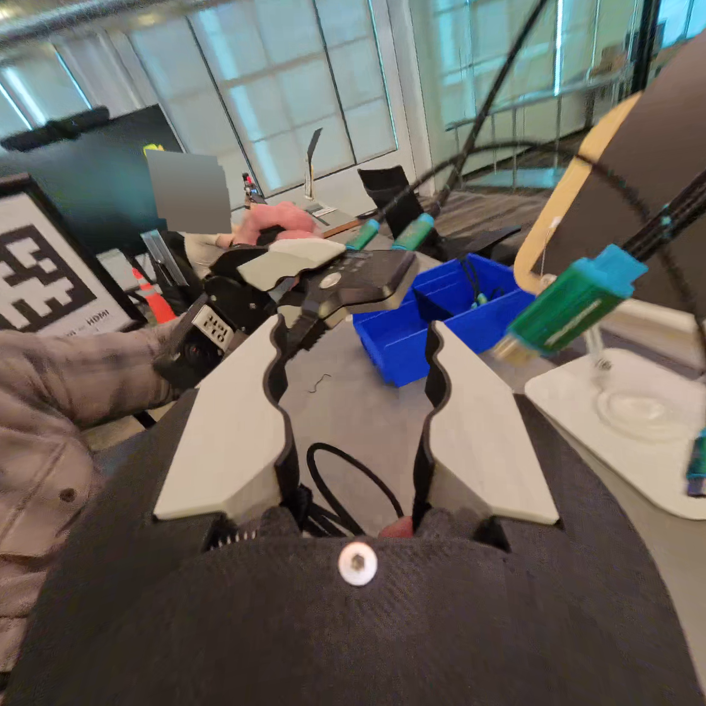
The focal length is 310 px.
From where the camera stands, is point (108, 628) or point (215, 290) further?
point (215, 290)

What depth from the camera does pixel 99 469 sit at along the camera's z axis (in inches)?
13.89

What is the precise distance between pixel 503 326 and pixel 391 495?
0.34m

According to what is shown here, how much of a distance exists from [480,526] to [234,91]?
557.9cm

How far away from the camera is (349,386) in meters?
0.60

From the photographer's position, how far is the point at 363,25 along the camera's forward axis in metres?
4.13

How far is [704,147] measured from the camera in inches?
10.91

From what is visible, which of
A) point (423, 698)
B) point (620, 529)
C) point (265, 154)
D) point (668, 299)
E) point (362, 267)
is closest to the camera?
point (423, 698)

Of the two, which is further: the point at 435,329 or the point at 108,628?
the point at 435,329

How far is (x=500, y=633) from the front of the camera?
0.141 feet

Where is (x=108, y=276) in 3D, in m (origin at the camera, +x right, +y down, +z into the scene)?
(-0.506, -0.159, 0.652)

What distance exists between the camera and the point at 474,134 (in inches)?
8.19

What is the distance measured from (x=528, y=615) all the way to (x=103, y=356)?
48.2 cm

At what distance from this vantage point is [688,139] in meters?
0.29

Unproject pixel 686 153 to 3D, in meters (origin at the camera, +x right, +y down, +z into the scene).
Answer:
(0.314, -0.188, 0.286)

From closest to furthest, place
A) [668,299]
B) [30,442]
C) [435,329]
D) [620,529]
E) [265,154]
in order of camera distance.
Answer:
1. [620,529]
2. [435,329]
3. [668,299]
4. [30,442]
5. [265,154]

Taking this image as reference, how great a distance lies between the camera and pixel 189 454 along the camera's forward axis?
72 millimetres

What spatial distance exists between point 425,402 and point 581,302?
429 mm

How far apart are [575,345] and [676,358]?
0.381 ft

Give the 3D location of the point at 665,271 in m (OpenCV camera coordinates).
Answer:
(0.282, -0.073, 0.275)

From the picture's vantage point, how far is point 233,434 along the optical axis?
0.252ft

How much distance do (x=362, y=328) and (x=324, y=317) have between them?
0.47 meters
